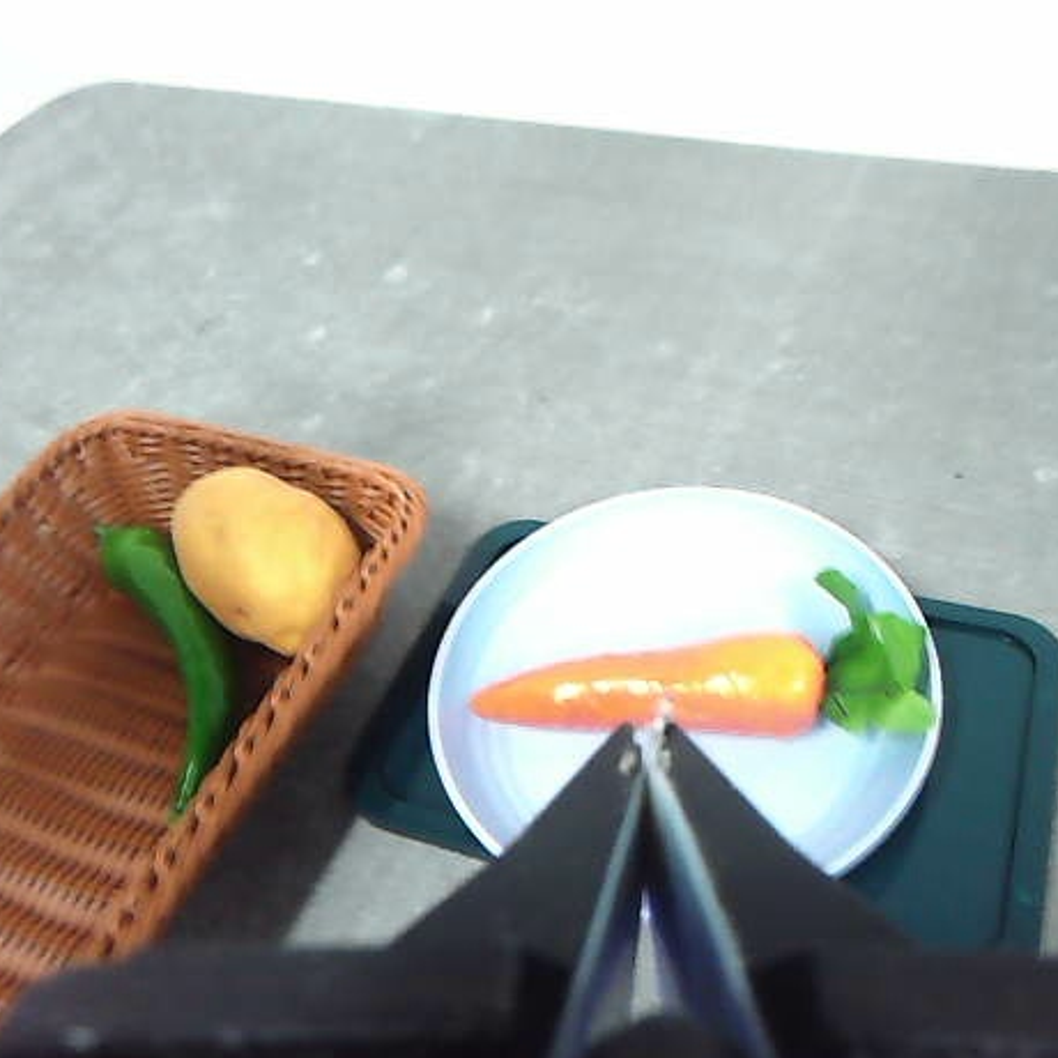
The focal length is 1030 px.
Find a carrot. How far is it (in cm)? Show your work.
Position in the image: (663, 688)
Edge pixels: (517, 675), (825, 686)
Span in the image = sqrt((825 - 517)**2 + (686 - 675)**2) = 308 px
Physical span ~ 12.0 cm
Distance = focal length * physical span / span in the image = 1030 * 12.0 / 308 = 40.1 cm
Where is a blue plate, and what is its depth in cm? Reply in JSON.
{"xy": [585, 553], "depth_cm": 45.9}
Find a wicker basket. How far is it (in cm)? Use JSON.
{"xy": [31, 737], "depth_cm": 43.7}
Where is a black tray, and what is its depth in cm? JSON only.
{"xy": [999, 760], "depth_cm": 39.9}
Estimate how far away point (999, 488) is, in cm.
49.6
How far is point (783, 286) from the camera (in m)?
0.615
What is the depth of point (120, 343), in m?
0.635
